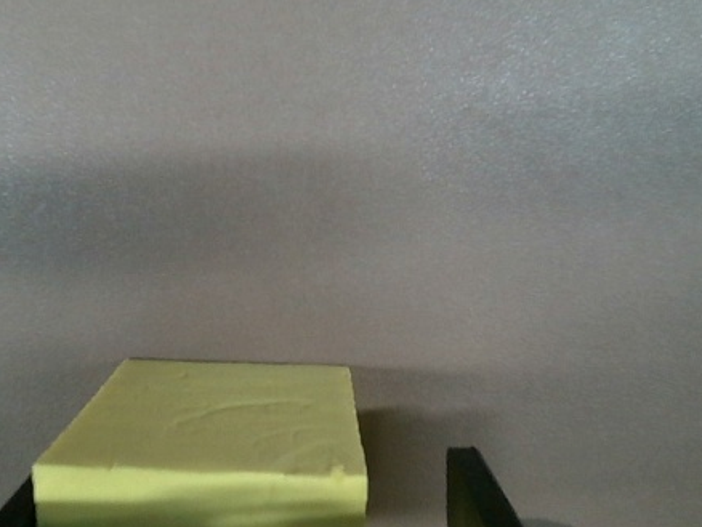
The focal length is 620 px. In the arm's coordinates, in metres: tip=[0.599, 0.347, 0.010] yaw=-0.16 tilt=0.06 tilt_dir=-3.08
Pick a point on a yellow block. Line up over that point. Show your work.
Yellow block: pixel (204, 486)
Going straight down, the gripper lands at: (265, 457)
Error right in the image ≈ -0.005 m
Error up in the image ≈ 0.019 m, after correcting for the viewing angle (in raw pixels, the point is below the landing spot)
Image right, in the arm's axes = (cos(yaw), sin(yaw)) = (cos(-0.16), sin(-0.16)) = (0.987, -0.159)
Image up, in the arm's axes = (-sin(yaw), cos(yaw)) = (0.159, 0.987)
Move = error right × image right + error up × image up = -0.005 × (0.987, -0.159) + 0.019 × (0.159, 0.987) = (-0.002, 0.020) m
Goal = tip + move = (0.599, 0.347) + (-0.002, 0.020) = (0.597, 0.367) m
Distance to move = √((-0.002)² + 0.020²) = 0.02010 m
Lined up before moving (within 0.02 m)? 0.02010 ≥ 0.02, so no
